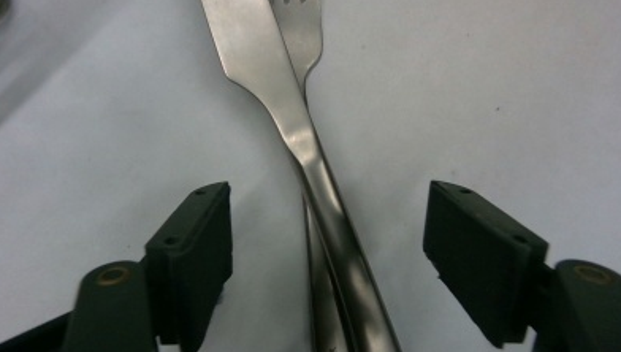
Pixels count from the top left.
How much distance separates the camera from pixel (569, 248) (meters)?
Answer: Pixel (569, 248) sits about 0.127 meters away.
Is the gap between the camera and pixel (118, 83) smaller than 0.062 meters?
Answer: Nope
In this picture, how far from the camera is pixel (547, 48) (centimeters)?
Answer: Approximately 13.3 centimeters.
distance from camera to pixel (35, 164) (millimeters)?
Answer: Pixel (35, 164) sits about 113 millimeters away.
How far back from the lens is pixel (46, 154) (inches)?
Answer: 4.5 inches or so.
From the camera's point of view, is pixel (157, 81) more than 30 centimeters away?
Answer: Nope
